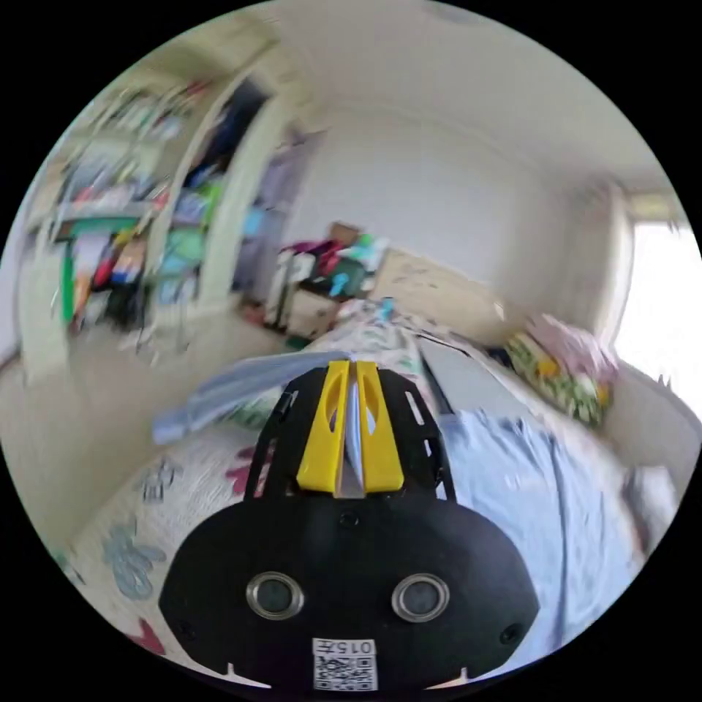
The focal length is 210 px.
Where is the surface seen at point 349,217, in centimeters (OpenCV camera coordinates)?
(-5.2, -210.1, 265.7)

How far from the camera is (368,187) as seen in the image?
2438mm

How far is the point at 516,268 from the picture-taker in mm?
2231

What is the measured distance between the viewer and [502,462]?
0.539 meters

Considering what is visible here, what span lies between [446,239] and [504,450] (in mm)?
2790

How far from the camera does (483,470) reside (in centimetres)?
49.7

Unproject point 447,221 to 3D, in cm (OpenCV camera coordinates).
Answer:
(131.4, -190.8, 233.4)

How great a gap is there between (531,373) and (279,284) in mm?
3705

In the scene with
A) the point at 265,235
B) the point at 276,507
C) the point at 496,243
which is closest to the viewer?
the point at 276,507

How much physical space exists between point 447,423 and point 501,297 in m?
2.706

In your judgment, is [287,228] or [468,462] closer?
[468,462]

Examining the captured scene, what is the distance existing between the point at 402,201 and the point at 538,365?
2.777m

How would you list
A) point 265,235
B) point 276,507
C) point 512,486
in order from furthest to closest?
point 265,235 > point 512,486 > point 276,507

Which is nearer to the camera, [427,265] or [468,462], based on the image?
[468,462]

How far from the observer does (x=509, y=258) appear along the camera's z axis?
87.65 inches

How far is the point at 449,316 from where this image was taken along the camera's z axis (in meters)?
2.650

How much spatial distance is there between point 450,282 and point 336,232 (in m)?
1.803

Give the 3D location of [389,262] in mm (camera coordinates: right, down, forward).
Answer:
(504, -1343, 2670)

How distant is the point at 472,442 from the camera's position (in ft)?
1.990

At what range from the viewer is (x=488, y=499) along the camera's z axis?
1.310 ft

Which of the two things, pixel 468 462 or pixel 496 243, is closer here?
pixel 468 462

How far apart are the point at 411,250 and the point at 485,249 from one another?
1.090m

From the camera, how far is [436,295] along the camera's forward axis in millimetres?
2626
